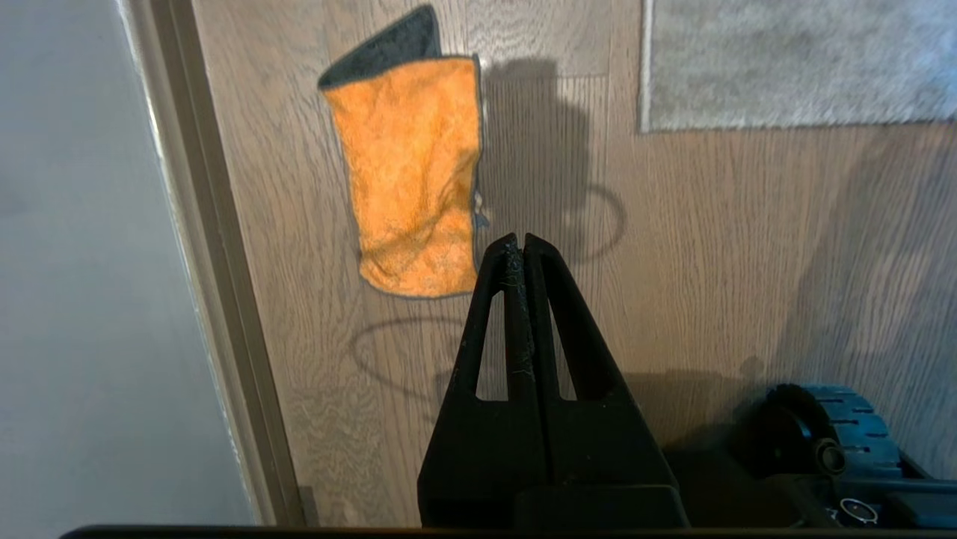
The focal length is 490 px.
the mustard-orange suede-like cloth end-to-end length:
22.3 cm
the mustard-orange suede-like cloth aperture needed:
11.8 cm
